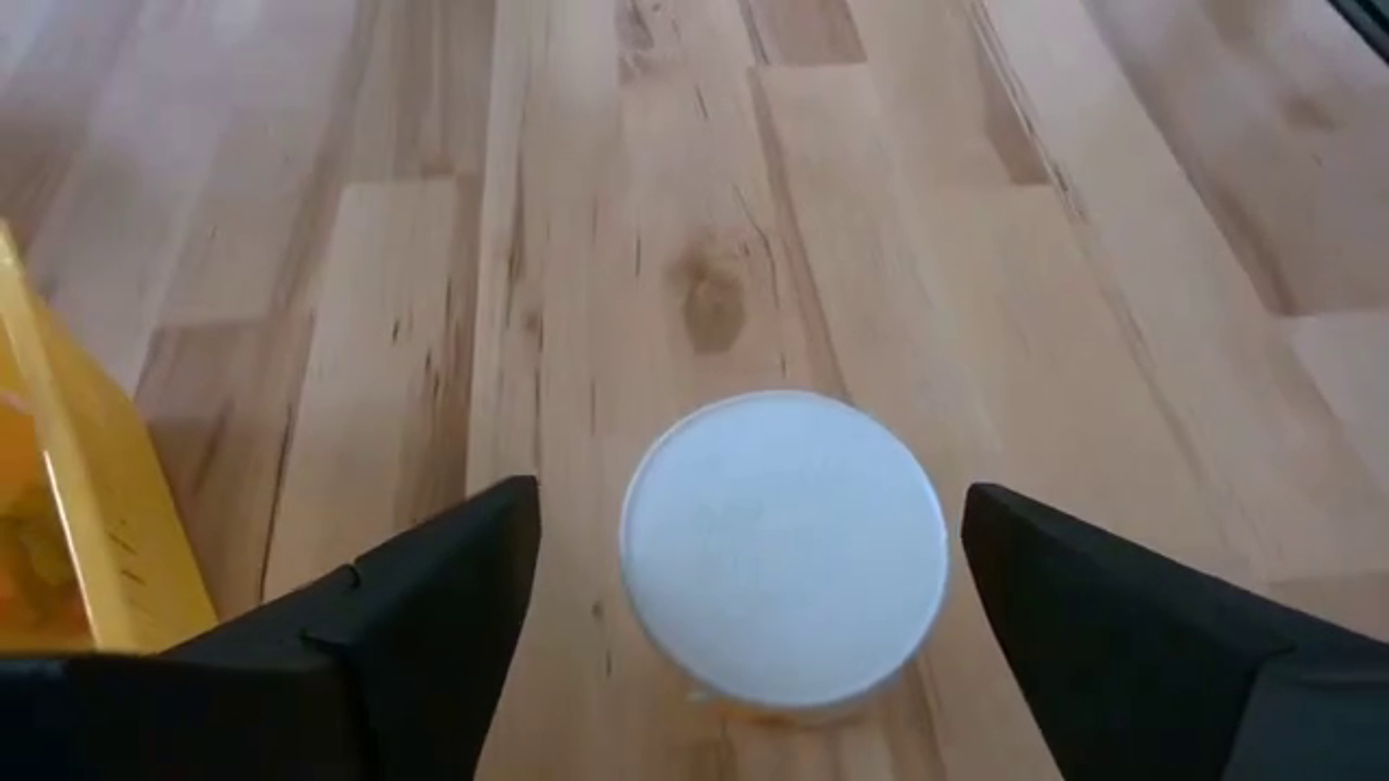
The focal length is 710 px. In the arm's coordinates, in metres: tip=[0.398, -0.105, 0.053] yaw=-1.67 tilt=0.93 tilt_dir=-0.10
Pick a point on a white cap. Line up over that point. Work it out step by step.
White cap: pixel (784, 521)
Where the gripper would land: (764, 518)
Error right in the image ≈ 0.002 m
Error up in the image ≈ -0.006 m
Image right, in the arm's axes = (cos(yaw), sin(yaw)) = (cos(-1.67), sin(-1.67)) = (-0.099, -0.995)
Image up, in the arm's axes = (-sin(yaw), cos(yaw)) = (0.995, -0.099)
Move = error right * image right + error up * image up = 0.002 * (-0.099, -0.995) + (-0.006) * (0.995, -0.099) = (-0.006, -0.001) m
Target = tip + move = (0.398, -0.105) + (-0.006, -0.001) = (0.392, -0.106) m
Length of the move = sqrt((-0.006)^2 + (-0.001)^2) = 0.006 m
Lined up already (within 0.02 m)? 0.006 < 0.02, so yes
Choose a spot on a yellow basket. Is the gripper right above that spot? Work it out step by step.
Yellow basket: pixel (103, 589)
Where the gripper would land: (764, 518)
Error right in the image ≈ -0.094 m
Error up in the image ≈ -0.012 m
Image right, in the arm's axes = (cos(yaw), sin(yaw)) = (cos(-1.67), sin(-1.67)) = (-0.099, -0.995)
Image up, in the arm's axes = (-sin(yaw), cos(yaw)) = (0.995, -0.099)
Move = error right * image right + error up * image up = -0.094 * (-0.099, -0.995) + (-0.012) * (0.995, -0.099) = (-0.003, 0.095) m
Target = tip + move = (0.398, -0.105) + (-0.003, 0.095) = (0.395, -0.010) m
Length of the move = sqrt((-0.003)^2 + 0.095^2) = 0.095 m
Lined up (within 0.02 m)? 0.095 >= 0.02, so no
